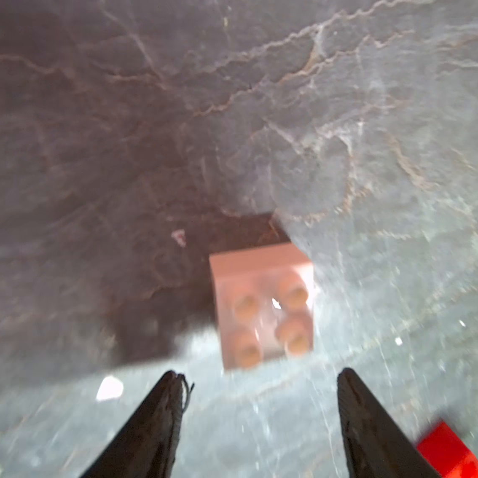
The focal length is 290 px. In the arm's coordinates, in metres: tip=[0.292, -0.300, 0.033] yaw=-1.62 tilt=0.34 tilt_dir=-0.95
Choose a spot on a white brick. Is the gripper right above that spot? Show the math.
White brick: at (262, 305)
Going straight down, the gripper lands at: (245, 344)
Gap right in the picture ≈ 0.002 m
Gap up in the picture ≈ 0.027 m
Picture right, in the arm's axes = (cos(yaw), sin(yaw)) = (cos(-1.62), sin(-1.62)) = (-0.049, -0.999)
Picture up, in the arm's axes = (-sin(yaw), cos(yaw)) = (0.999, -0.049)
Move = gap right × picture right + gap up × picture up = 0.002 × (-0.049, -0.999) + 0.027 × (0.999, -0.049) = (0.027, -0.003) m
Target = tip + move = (0.292, -0.300) + (0.027, -0.003) = (0.319, -0.303) m
Distance to move = √(0.027² + (-0.003)²) = 0.027 m
Lined up (within 0.02 m)? 0.027 ≥ 0.02, so no
